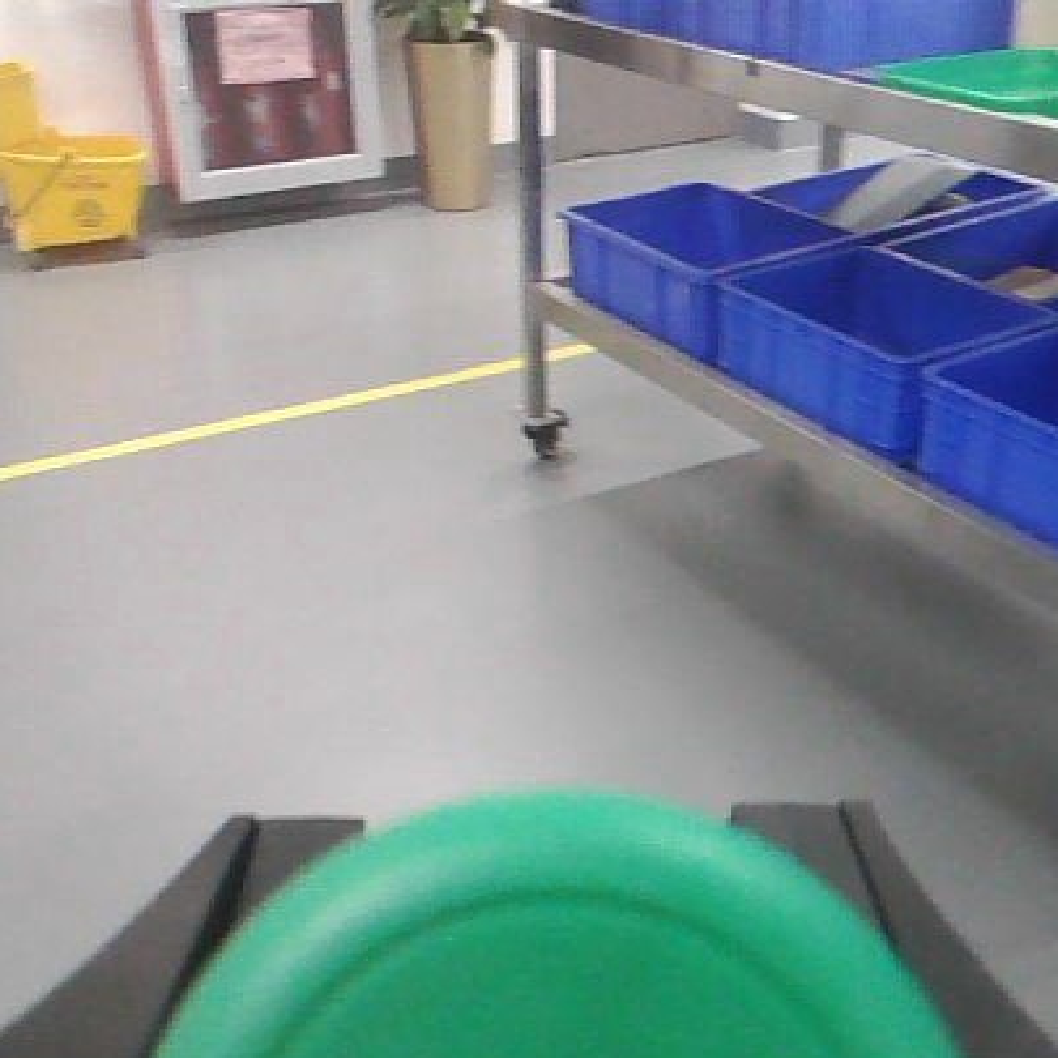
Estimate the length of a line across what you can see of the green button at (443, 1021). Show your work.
Actual size ≈ 4.5 cm
Endpoints: (173, 1021), (939, 1021)
Apparent size = 939 − 173 = 766 px
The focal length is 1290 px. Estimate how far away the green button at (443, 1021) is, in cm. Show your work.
Distance = focal length × actual size ÷ apparent size = 1290 × 4.5 ÷ 766 = 7.6 cm
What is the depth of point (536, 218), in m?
2.404
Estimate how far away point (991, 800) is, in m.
1.740
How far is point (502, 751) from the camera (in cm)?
185.7
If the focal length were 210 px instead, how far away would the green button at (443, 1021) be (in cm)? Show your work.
Distance = focal length × actual size ÷ apparent size = 210 × 4.5 ÷ 766 = 1.2 cm
